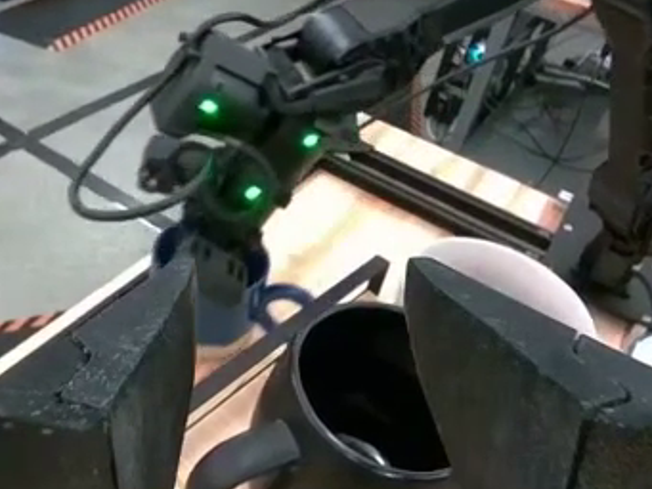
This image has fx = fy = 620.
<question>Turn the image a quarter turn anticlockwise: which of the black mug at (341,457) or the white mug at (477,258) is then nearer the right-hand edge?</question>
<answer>the black mug</answer>
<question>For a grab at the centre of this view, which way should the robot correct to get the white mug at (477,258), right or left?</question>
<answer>right</answer>
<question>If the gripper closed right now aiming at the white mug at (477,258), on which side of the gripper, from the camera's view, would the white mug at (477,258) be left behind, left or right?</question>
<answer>right</answer>
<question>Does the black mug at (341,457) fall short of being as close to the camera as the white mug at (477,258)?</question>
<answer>no</answer>
